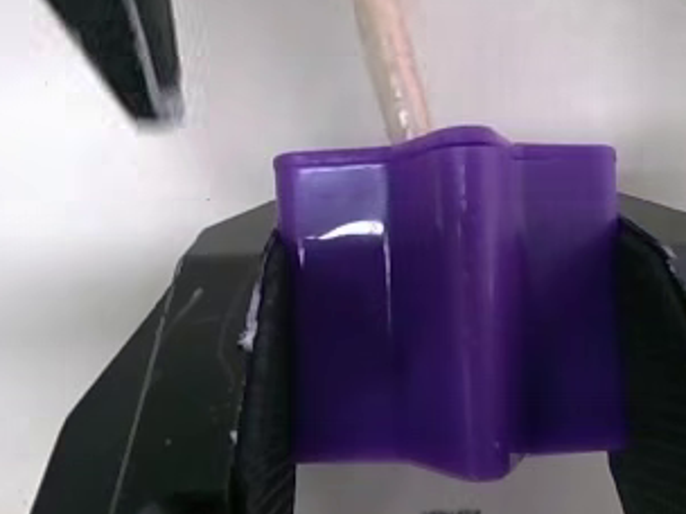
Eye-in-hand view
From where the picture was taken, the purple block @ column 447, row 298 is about 7.6 cm away.
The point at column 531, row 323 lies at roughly 8.1 cm from the camera.
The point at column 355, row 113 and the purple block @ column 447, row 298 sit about 3.3 cm from each other.
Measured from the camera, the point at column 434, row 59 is 10.1 cm away.
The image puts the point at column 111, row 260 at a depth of 10.2 cm.
